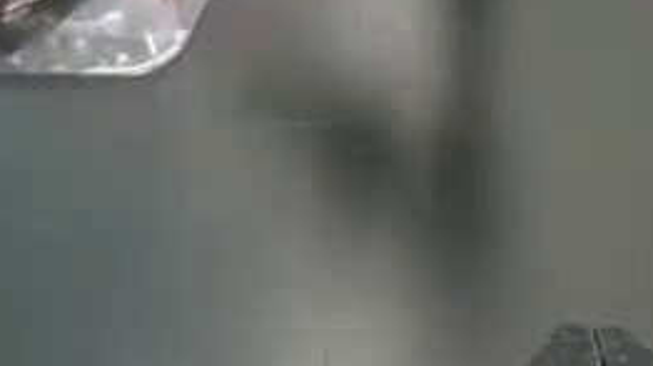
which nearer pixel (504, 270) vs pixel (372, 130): pixel (504, 270)
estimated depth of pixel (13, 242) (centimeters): 35.3
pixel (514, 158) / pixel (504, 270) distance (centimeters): 6.6
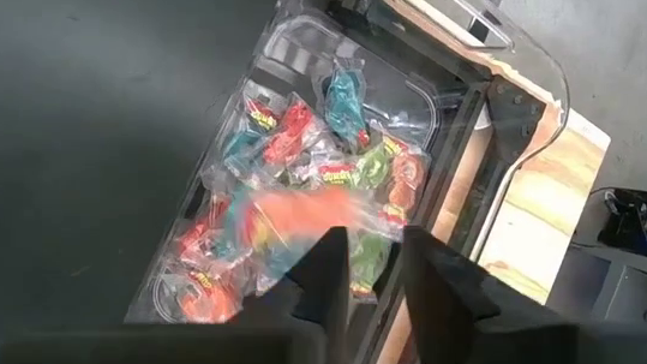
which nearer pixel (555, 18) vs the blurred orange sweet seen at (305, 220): blurred orange sweet seen at (305, 220)
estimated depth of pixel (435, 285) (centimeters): 8.4
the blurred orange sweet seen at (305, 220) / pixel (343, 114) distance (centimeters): 7.4
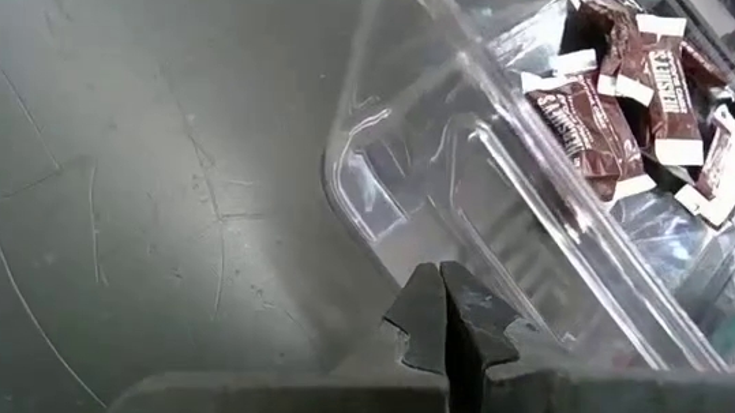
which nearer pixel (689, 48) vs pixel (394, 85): pixel (394, 85)
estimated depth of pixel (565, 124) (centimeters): 20.8
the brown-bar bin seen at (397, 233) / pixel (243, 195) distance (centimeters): 5.9
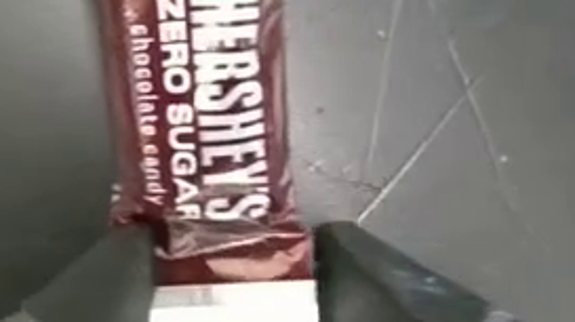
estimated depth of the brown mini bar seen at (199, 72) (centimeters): 9.3
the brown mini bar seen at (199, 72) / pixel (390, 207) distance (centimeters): 3.9
